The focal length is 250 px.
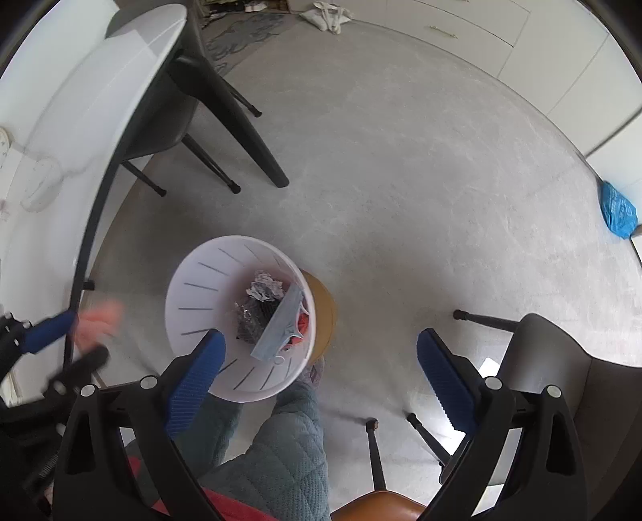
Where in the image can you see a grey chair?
(562,380)

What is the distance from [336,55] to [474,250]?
1278 millimetres

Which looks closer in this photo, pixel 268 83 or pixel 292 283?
pixel 292 283

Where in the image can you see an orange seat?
(381, 505)

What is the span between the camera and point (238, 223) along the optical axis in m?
0.941

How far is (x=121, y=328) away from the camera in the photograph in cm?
94.8

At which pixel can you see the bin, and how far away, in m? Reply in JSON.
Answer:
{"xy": [200, 288], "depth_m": 0.426}

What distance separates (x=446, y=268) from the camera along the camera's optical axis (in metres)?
0.839

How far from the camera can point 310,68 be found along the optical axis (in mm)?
1042

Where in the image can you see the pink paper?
(98, 323)

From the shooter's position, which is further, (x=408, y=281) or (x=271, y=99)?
(x=271, y=99)

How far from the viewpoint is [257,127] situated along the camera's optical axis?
1.005m

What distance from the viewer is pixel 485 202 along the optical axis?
2.807 ft

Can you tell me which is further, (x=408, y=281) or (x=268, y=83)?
(x=268, y=83)

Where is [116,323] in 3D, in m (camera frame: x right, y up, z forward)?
(-1.082, -0.316, 0.954)

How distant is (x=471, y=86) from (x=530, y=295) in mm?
1168

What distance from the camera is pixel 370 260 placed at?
871 mm

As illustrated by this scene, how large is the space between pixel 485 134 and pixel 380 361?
1165 mm

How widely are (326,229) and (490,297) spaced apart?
0.708 metres

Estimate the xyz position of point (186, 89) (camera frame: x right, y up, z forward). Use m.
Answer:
(-0.276, 0.359, 0.359)

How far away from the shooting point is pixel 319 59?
3.438 ft
